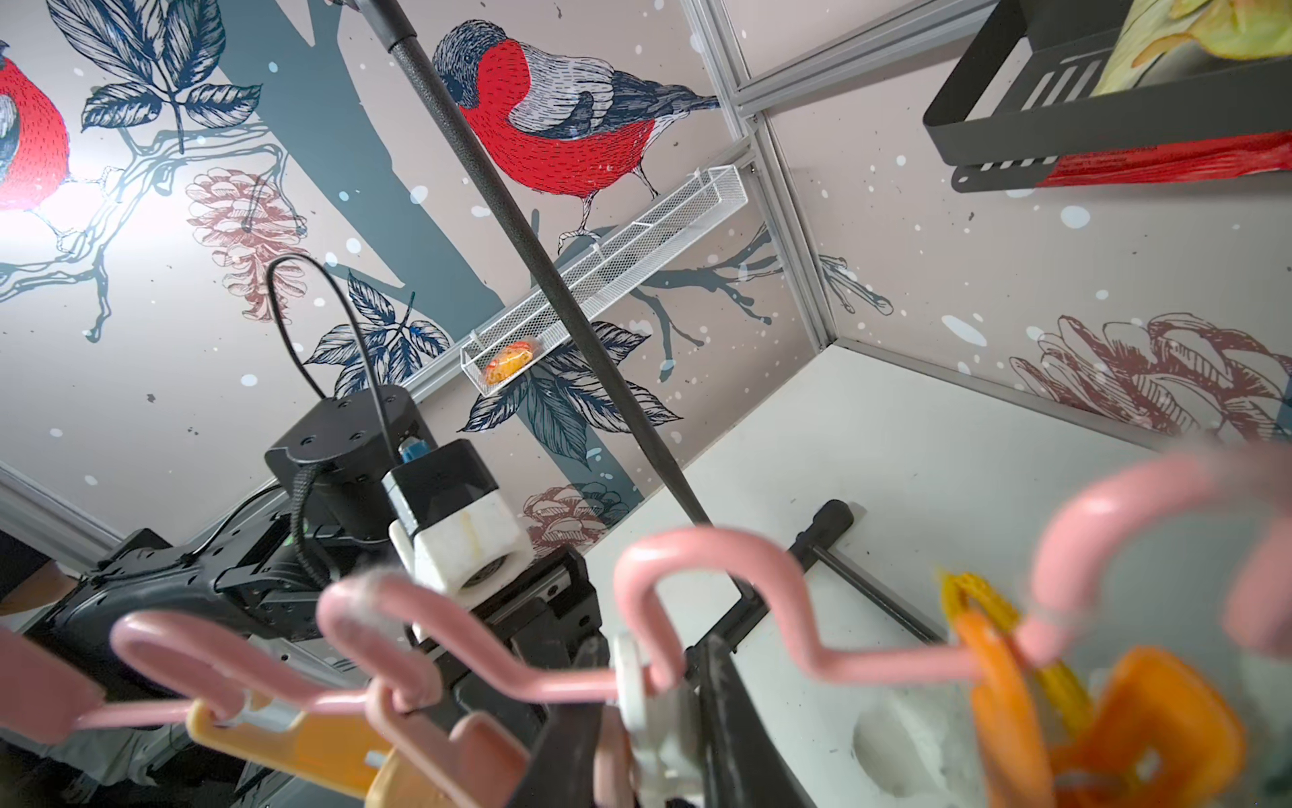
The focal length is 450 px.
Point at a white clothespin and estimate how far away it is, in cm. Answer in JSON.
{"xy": [661, 722], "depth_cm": 7.6}
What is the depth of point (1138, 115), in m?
0.231
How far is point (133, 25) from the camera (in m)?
0.464
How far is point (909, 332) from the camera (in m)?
0.713
